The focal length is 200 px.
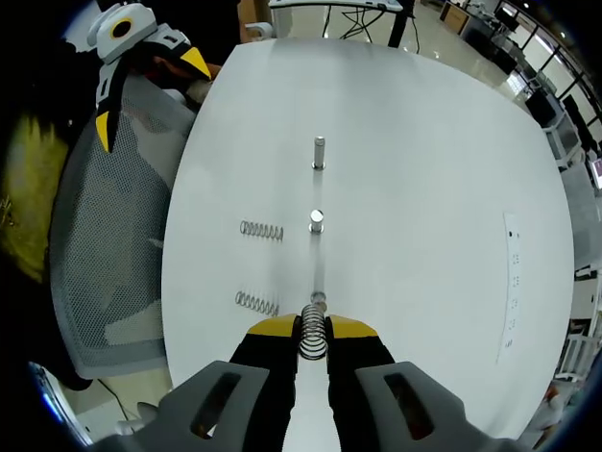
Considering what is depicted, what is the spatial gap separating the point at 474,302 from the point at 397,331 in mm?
144

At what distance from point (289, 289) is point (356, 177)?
0.166 metres

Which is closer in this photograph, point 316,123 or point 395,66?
point 316,123

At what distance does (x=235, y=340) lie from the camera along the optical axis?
0.219 meters

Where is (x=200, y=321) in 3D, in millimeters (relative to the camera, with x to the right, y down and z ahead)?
(-135, 126, 226)

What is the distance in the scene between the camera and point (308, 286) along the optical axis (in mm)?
231

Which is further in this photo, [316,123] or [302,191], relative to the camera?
[316,123]

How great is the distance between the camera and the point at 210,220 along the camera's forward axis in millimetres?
254

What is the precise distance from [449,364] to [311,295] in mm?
249

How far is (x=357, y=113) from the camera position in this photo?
281 millimetres

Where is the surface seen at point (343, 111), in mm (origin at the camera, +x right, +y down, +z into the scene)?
(66, -184, 283)

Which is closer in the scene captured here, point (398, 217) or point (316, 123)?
point (398, 217)

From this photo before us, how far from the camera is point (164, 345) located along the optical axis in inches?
8.89

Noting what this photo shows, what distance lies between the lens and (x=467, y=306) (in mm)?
208

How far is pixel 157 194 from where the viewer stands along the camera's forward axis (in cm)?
27.7

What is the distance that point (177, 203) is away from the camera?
264mm

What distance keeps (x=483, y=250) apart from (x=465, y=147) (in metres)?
0.189
